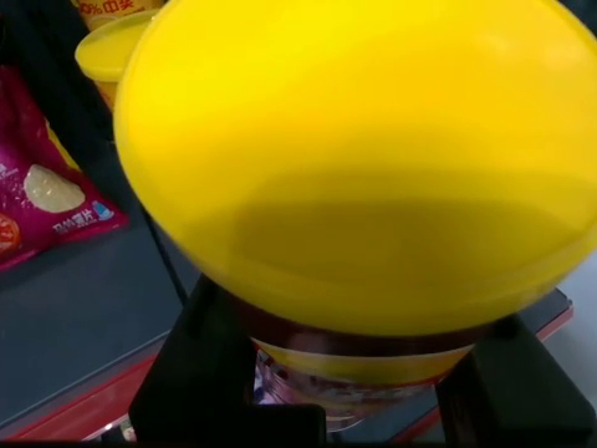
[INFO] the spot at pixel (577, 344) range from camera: 116.6cm
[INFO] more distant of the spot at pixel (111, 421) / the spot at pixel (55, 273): The spot at pixel (55, 273)
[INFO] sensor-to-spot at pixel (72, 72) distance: 43.3cm
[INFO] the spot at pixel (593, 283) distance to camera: 125.5cm
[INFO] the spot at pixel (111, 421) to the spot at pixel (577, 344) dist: 129.7cm
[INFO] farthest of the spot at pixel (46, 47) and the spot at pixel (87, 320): The spot at pixel (46, 47)
